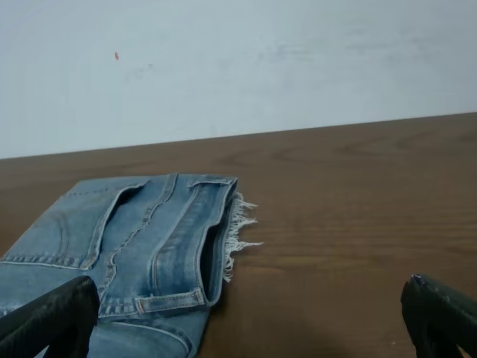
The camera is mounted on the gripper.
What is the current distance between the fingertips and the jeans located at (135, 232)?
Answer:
about 225 millimeters
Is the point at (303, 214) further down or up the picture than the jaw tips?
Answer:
up
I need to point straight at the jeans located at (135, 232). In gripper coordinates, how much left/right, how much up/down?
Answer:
left 105 millimeters / down 101 millimeters
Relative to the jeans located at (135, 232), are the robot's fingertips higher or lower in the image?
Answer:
lower
